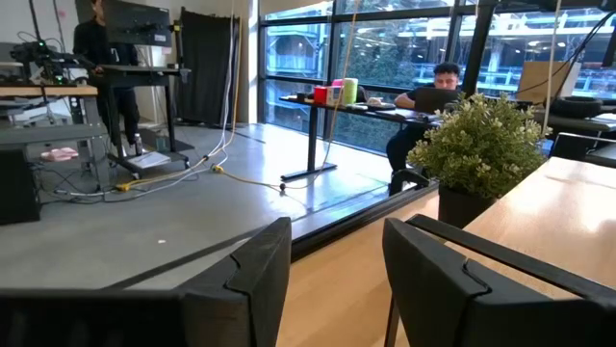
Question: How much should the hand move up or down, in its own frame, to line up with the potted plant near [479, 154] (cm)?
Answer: 6.8cm down

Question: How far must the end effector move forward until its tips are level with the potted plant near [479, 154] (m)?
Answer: about 0.336m

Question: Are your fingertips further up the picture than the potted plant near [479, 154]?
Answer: no

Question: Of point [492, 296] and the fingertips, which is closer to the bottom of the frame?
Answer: point [492, 296]

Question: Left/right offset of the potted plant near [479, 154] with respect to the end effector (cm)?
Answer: 23.3cm right

